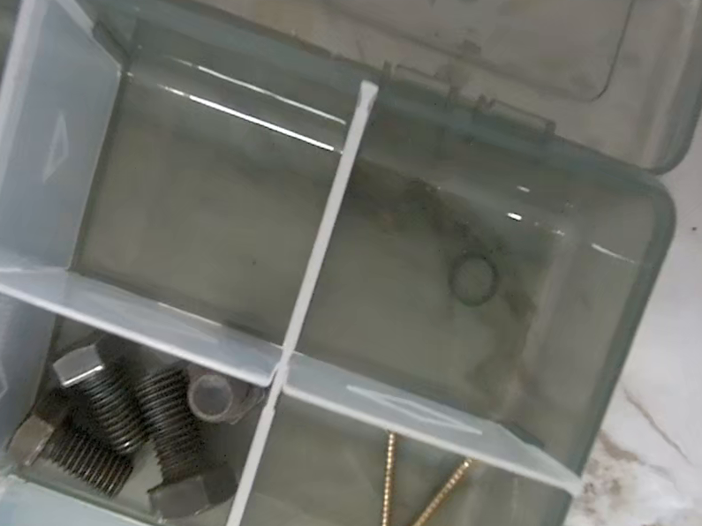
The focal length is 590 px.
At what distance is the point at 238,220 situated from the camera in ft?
0.60

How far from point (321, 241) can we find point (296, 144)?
0.06 meters

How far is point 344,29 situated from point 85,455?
0.461ft

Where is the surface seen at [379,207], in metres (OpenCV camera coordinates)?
(0.008, -0.014, 0.185)

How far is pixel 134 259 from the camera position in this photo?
17.9cm

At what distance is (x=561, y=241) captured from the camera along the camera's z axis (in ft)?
0.61

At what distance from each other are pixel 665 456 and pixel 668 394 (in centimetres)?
1.9

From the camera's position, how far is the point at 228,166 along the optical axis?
18.3 centimetres

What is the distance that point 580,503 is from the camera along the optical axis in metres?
0.19

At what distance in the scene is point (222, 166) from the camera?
0.18 m

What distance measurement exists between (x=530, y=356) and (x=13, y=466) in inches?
6.40

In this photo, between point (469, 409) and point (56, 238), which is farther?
point (469, 409)

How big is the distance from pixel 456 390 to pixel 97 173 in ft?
0.41

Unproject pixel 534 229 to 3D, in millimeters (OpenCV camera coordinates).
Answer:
(54, -8, 188)

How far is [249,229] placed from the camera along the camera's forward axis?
0.18m

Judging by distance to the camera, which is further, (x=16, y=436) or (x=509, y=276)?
(x=509, y=276)

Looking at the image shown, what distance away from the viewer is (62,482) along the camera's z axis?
0.574 ft

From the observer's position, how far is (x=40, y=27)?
0.426 feet

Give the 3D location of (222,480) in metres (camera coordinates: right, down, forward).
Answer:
(-0.037, 0.059, 0.162)

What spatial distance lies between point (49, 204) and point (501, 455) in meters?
0.13
